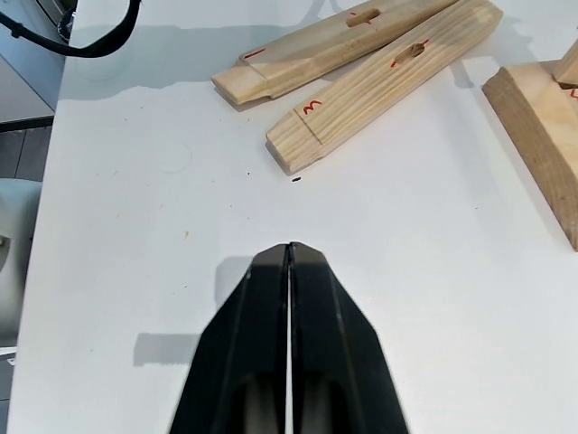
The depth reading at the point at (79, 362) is 147 millimetres.
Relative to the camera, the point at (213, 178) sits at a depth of 190 millimetres.
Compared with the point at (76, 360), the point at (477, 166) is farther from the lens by 47 millimetres.
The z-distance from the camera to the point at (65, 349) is 150 millimetres.
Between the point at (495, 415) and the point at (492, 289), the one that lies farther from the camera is the point at (492, 289).
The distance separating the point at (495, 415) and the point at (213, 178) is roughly 211 millimetres.
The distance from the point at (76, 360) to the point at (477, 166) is 278 millimetres.
